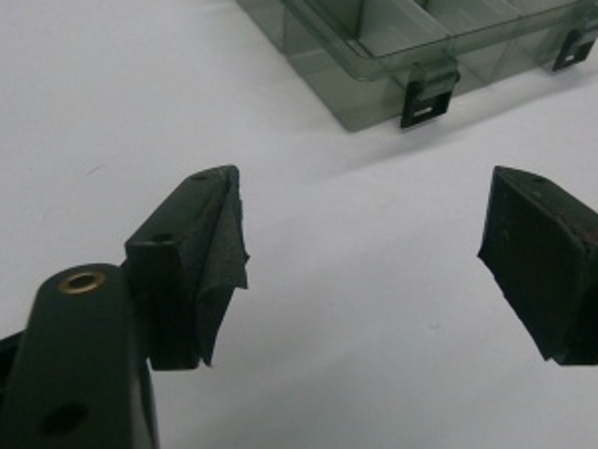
depth reading for pixel (254, 86) - 21.8cm
distance camera to pixel (383, 248) - 16.9cm
pixel (331, 340) distance from viewpoint - 14.7cm
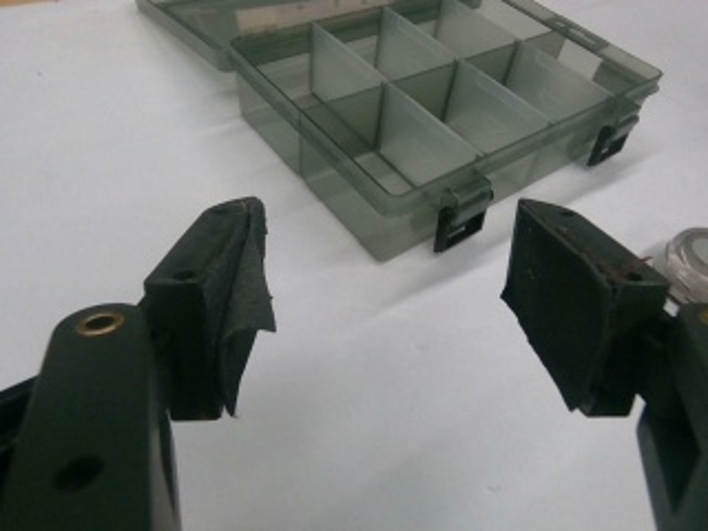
depth reading for pixel (47, 386) - 6.2cm
distance camera to pixel (144, 34) - 30.9cm
pixel (563, 78) distance from viewpoint - 25.5cm
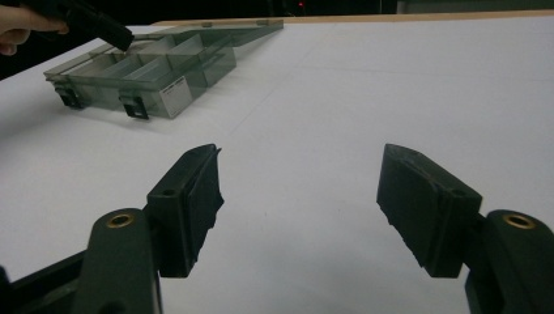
depth reading for pixel (505, 102) - 22.2cm
distance camera to pixel (263, 143) - 23.0cm
pixel (276, 223) distance from viewpoint - 17.0cm
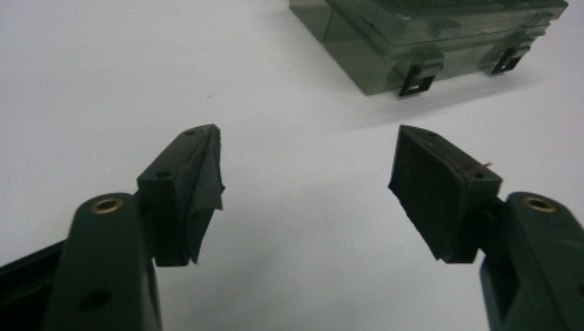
depth reading for pixel (353, 48) - 21.1cm
distance camera to pixel (199, 21) - 22.9cm
pixel (515, 44) distance from viewpoint - 25.0cm
